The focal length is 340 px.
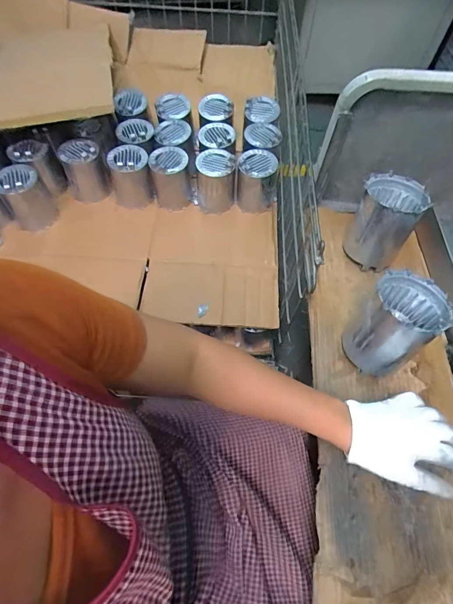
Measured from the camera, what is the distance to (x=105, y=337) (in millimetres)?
305

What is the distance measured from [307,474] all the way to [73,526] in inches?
18.50

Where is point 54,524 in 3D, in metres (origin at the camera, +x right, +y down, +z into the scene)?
(-0.118, 0.152, 0.234)

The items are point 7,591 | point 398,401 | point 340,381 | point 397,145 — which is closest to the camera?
point 7,591

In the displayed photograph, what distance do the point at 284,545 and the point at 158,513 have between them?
1.103 feet

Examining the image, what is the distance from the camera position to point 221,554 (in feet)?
1.58

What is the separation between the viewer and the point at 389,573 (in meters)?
0.38

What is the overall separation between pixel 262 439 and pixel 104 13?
1247 millimetres

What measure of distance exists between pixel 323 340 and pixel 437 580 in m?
0.29

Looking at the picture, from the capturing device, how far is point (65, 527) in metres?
0.24

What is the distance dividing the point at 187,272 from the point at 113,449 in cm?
51.1

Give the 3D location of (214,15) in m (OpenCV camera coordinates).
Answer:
(-0.038, -0.896, 1.068)

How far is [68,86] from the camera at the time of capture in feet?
3.02

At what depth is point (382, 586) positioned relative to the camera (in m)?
0.37

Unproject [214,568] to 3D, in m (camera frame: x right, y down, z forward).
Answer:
(-0.017, 0.364, 0.466)

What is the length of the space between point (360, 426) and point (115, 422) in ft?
0.97

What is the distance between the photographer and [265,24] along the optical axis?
1.00m

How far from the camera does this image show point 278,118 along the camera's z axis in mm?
817

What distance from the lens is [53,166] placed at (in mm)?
759

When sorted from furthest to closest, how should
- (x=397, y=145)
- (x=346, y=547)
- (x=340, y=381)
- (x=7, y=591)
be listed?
(x=397, y=145) → (x=340, y=381) → (x=346, y=547) → (x=7, y=591)

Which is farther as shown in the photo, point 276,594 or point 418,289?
point 276,594

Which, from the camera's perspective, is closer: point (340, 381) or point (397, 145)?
point (340, 381)

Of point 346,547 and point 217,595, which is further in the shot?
point 217,595
